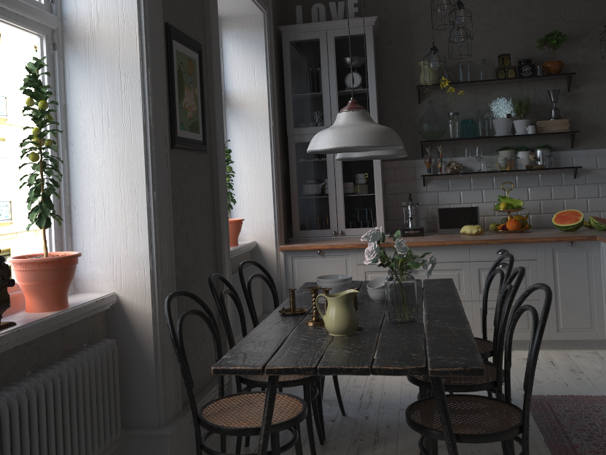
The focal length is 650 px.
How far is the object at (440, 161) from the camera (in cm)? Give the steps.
Edge pixels: (440, 145), (440, 174)
True size ≈ 26.0 cm
Apparent size = 174 - 145 = 29 px
Depth = focal length · true size / apparent size = 650 · 26.0 / 29 = 582.8 cm
